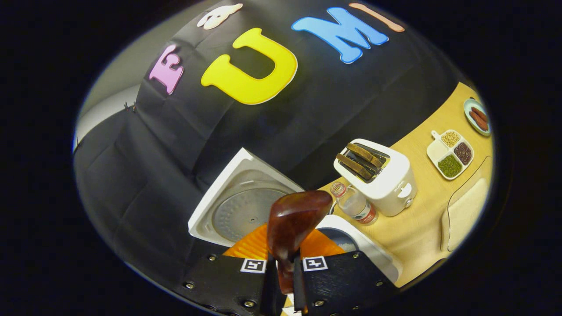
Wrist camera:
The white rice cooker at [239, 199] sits 202 millimetres from the camera.
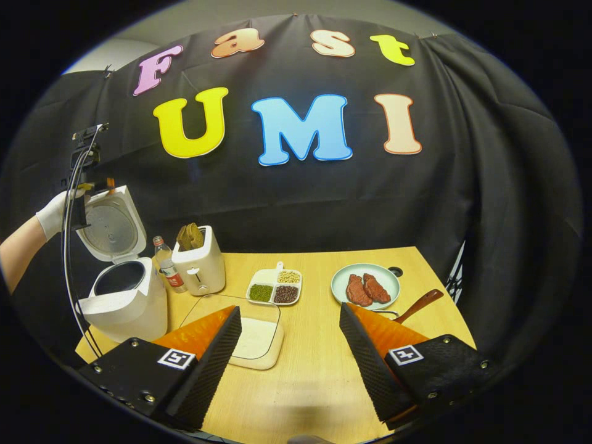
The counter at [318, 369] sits 297 millimetres from the camera.
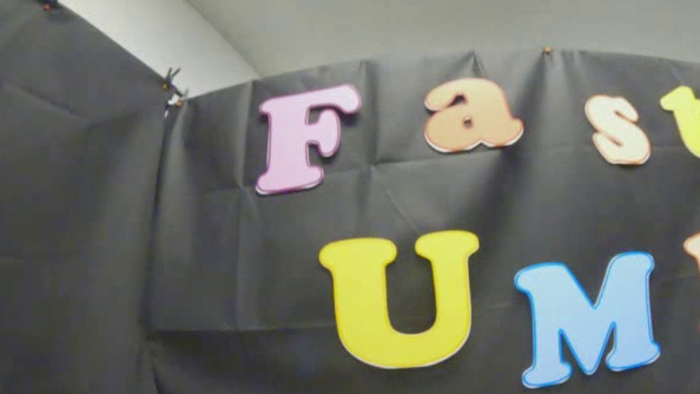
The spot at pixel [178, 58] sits 2184 millimetres from the camera.
